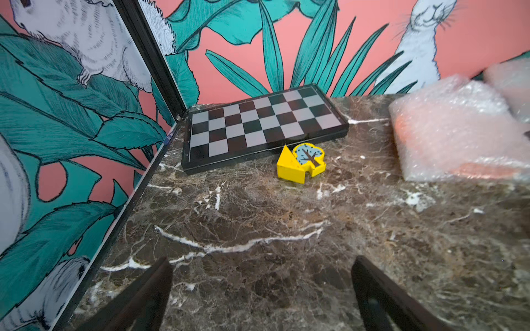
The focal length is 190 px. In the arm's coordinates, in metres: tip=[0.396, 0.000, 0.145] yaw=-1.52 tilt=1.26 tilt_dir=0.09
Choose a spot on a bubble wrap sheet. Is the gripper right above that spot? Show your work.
Bubble wrap sheet: at (459, 135)
Spot straight below the gripper: (274, 312)
Error right in the picture ≈ 0.260 m
Error up in the picture ≈ 0.168 m
Picture right, in the arm's axes = (cos(yaw), sin(yaw)) = (cos(-1.52), sin(-1.52)) = (0.051, -0.999)
Picture up, in the arm's axes = (-sin(yaw), cos(yaw)) = (0.999, 0.051)
Move = error right × picture right + error up × picture up = 0.260 × (0.051, -0.999) + 0.168 × (0.999, 0.051) = (0.181, -0.251) m
Goal = tip + move = (0.396, 0.000) + (0.181, -0.251) = (0.577, -0.251) m
Distance to move = √(0.181² + (-0.251)²) = 0.309 m
Lined up (within 0.02 m)? 0.309 ≥ 0.02, so no
